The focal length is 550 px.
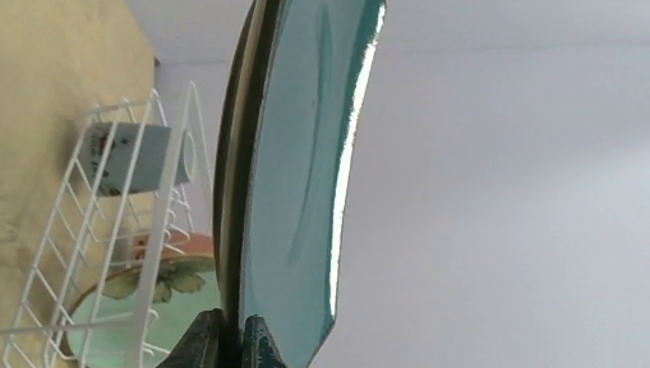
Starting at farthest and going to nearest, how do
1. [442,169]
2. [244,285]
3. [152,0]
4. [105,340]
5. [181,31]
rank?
1. [442,169]
2. [181,31]
3. [152,0]
4. [105,340]
5. [244,285]

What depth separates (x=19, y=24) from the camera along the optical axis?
410 millimetres

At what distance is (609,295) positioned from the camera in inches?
34.13

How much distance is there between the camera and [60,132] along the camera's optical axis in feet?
1.558

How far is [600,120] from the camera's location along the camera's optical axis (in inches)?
36.46

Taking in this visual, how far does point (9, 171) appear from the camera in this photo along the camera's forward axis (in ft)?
1.253

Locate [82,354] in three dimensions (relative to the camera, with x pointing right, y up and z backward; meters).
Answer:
(-0.212, -0.148, -0.449)

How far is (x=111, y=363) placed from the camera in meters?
0.472

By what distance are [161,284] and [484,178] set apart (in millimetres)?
603

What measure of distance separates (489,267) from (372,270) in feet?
0.587

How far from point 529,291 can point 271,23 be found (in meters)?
0.839

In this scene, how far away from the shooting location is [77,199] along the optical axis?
0.498 meters

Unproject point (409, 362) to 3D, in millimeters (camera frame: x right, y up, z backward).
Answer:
(125, -270, -831)

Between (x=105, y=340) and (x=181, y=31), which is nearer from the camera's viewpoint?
(x=105, y=340)

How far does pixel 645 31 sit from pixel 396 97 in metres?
0.378

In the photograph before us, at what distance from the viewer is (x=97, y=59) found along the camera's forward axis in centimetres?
58.1
